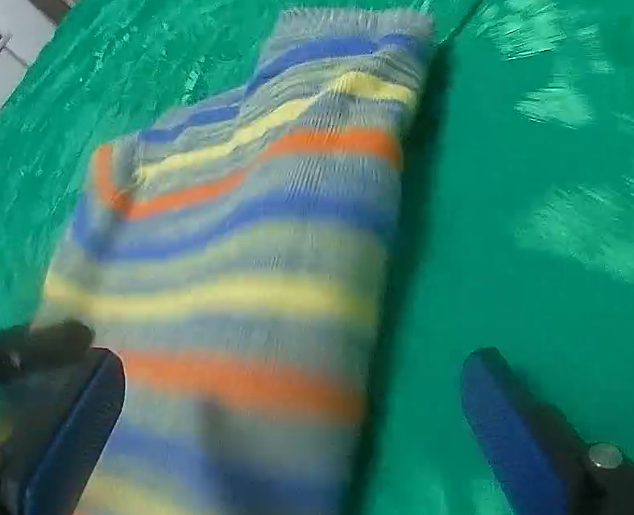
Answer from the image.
the surface at (391, 438) / the surface at (602, 304) distance	71 mm.
depth at the surface at (391, 438)	138 mm.
the surface at (441, 490) vs the surface at (58, 468) nearer camera	The surface at (58, 468).
range to the surface at (602, 304)	121 mm.
the surface at (396, 228) depth (from camera)	173 mm.
measured depth of the surface at (225, 10)	369 mm.
